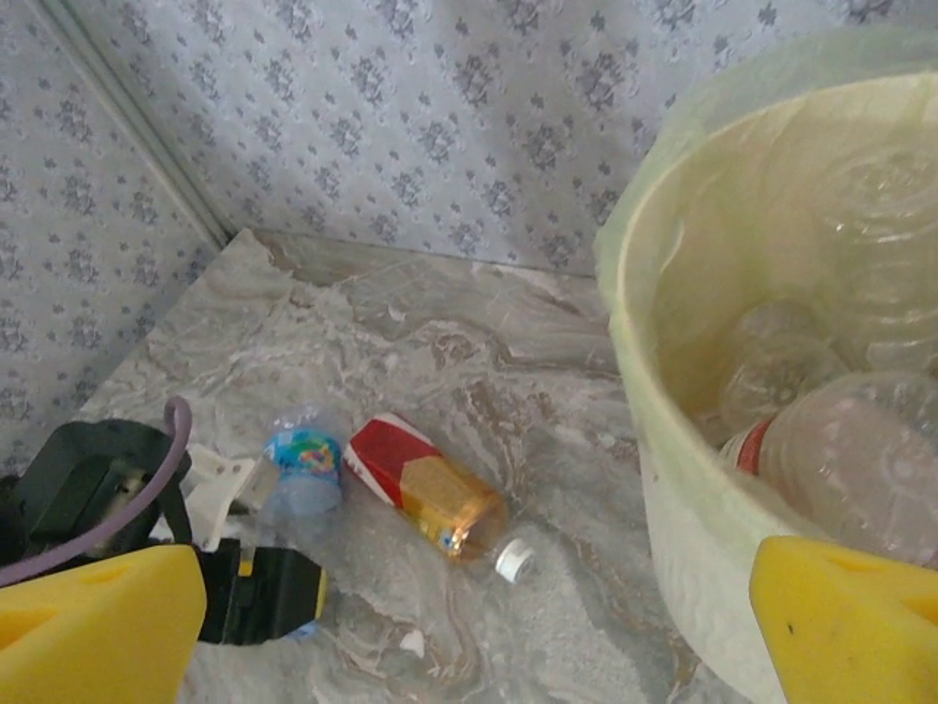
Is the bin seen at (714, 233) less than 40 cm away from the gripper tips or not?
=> Yes.
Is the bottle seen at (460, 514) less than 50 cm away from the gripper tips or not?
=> Yes.
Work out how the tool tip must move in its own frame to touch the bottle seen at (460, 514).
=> 0.8 cm left, 22.4 cm down, 27.2 cm forward.
